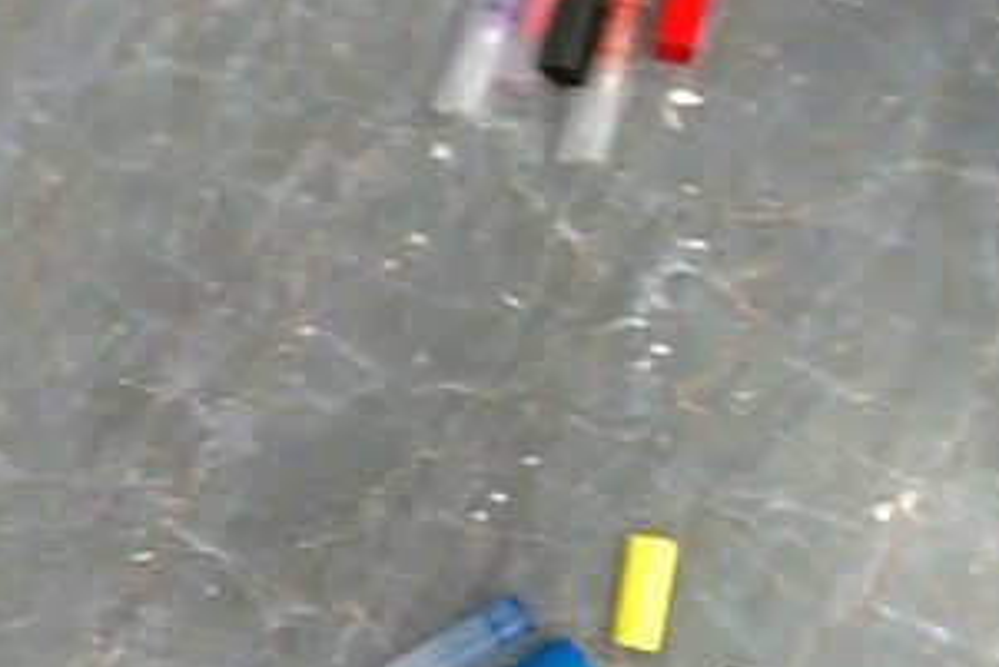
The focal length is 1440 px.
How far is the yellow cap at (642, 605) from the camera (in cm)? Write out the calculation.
Physical span ≈ 3.1 cm
Endpoints: (635, 650), (654, 535)
Span in pixels = √((654 - 635)² + (650 - 535)²) = 117 px
Distance from the camera = focal length · physical span / span in pixels = 1440 · 3.1 / 117 = 38.2 cm
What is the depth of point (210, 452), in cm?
41.3
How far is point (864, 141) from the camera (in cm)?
39.8
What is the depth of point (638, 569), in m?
0.389
